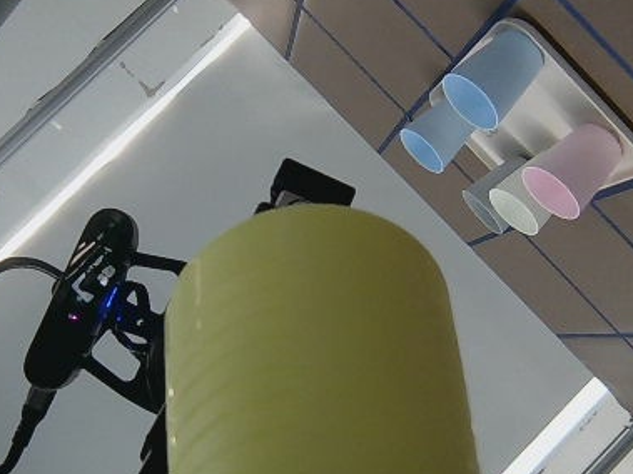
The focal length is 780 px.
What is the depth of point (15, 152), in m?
1.380
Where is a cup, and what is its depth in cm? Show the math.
Location: (490, 82)
Opposite edges: (473, 54), (519, 100)
Span in the image = sqrt((519 - 473)**2 + (100 - 54)**2) = 65 px
Real span ~ 6.7 cm
Depth = focal length * real span / span in the image = 780 * 6.7 / 65 = 80.4 cm
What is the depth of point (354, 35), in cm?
112.2
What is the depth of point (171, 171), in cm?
261.0
